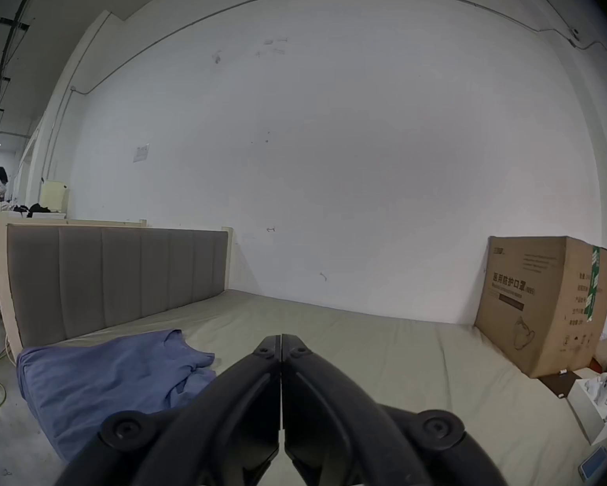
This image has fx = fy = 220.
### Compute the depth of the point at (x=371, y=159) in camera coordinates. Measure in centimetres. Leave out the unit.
113.4

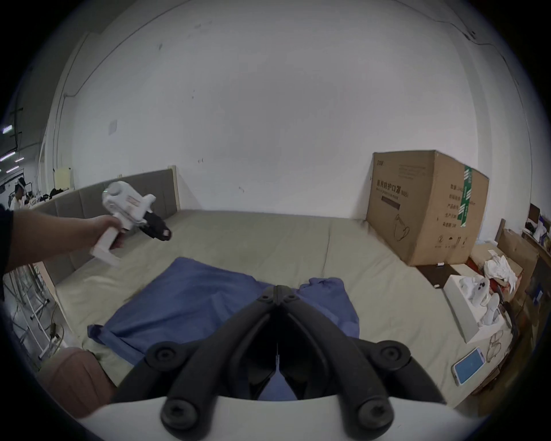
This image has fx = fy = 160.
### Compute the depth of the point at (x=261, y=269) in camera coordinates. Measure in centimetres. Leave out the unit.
54.8

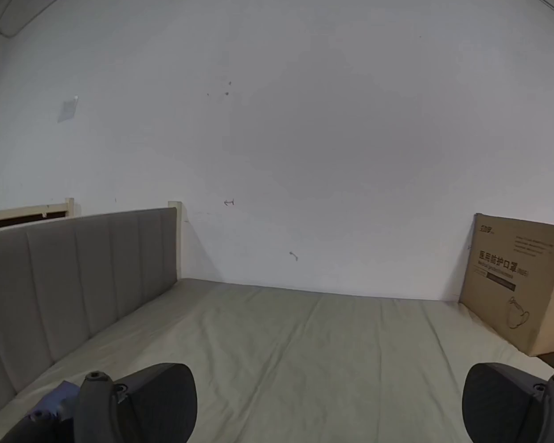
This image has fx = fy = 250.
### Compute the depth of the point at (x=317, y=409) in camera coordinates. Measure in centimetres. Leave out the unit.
42.2

